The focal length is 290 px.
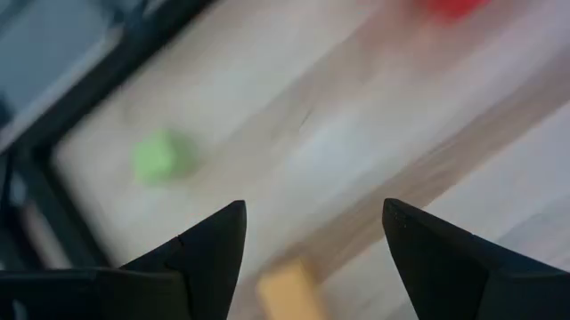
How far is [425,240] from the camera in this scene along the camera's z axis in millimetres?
78

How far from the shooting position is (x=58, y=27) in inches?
9.82

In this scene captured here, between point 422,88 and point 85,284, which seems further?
point 422,88

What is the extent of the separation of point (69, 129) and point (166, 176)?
11.2cm

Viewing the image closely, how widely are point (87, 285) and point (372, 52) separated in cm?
21.5

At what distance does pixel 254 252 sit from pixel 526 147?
199 mm

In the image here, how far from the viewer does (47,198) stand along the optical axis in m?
0.231

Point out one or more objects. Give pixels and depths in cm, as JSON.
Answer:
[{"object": "orange block", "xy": [289, 289], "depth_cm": 18.0}, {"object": "green block", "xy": [159, 157], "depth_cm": 20.0}]

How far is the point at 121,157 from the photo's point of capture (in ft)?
0.781

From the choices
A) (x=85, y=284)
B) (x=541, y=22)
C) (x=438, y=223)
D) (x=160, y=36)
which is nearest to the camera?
(x=85, y=284)

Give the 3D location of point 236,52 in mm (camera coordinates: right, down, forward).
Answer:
(-40, -86, 226)

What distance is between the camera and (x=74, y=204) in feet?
0.795

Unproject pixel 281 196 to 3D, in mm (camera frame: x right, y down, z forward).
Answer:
(-4, 25, 213)

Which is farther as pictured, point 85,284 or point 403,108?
point 403,108

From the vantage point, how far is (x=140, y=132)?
23.7cm

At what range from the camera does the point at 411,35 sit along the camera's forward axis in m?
0.204

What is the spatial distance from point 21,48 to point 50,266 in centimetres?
19.3

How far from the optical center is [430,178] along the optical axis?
196mm
